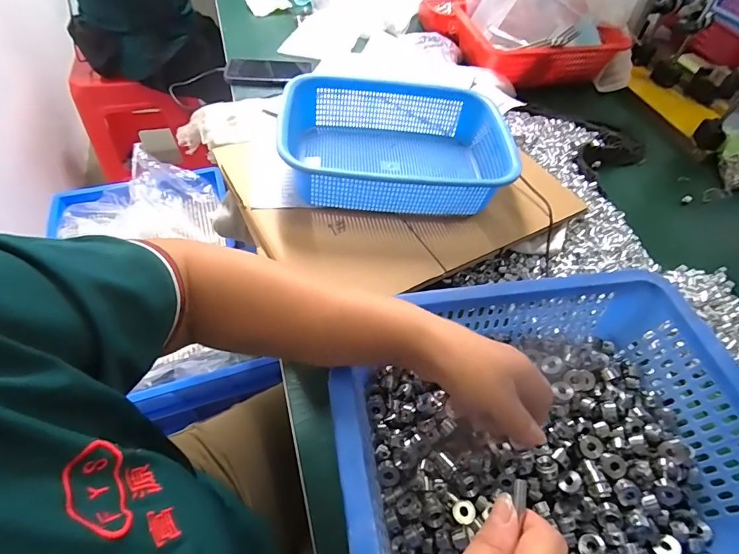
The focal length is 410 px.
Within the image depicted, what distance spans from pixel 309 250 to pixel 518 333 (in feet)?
0.813

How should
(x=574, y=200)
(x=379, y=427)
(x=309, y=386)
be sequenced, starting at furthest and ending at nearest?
(x=574, y=200), (x=309, y=386), (x=379, y=427)

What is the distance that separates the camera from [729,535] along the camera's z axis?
350 mm

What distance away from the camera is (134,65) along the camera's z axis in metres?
1.221

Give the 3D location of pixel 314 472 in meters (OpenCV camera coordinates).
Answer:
(-0.053, 0.190, 0.396)

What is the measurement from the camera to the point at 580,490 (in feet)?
1.200

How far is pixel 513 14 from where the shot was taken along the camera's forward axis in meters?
0.750

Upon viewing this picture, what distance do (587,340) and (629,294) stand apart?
2.73 inches

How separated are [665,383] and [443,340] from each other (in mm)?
281

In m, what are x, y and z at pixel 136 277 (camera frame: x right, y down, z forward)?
(-0.152, 0.000, 0.266)

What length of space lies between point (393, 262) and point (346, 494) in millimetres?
250

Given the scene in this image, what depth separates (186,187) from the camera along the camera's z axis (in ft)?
3.502

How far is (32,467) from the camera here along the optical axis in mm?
173

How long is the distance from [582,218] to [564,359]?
10.43 inches

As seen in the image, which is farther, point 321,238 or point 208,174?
point 208,174

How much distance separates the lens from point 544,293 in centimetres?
40.7

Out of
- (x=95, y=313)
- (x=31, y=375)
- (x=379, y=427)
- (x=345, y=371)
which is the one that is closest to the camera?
(x=31, y=375)

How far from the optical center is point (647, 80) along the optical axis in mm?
842

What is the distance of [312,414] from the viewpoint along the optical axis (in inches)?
16.78

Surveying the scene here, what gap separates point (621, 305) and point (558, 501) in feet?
0.680

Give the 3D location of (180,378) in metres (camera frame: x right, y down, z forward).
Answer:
(-0.360, 0.194, 0.778)

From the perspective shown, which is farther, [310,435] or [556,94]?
[556,94]

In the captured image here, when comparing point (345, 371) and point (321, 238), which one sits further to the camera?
point (321, 238)
